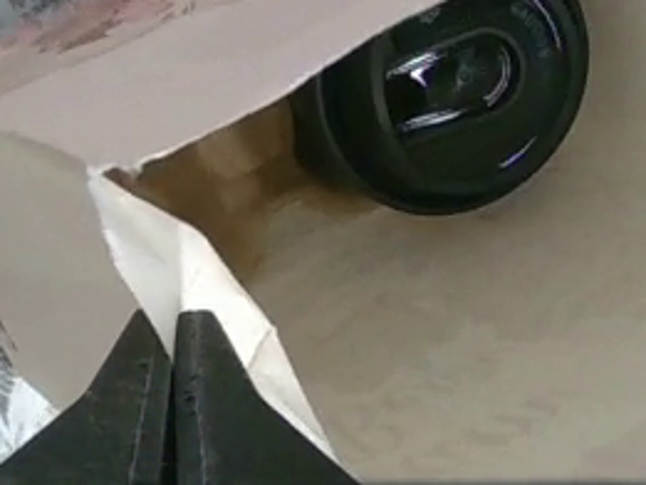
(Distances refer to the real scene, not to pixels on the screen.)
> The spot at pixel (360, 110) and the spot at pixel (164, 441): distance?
8.9 inches
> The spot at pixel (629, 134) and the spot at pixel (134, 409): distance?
10.1 inches
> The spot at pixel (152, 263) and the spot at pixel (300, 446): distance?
1.9 inches
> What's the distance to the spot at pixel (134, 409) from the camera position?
4.0 inches
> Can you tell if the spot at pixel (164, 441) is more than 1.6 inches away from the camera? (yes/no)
yes
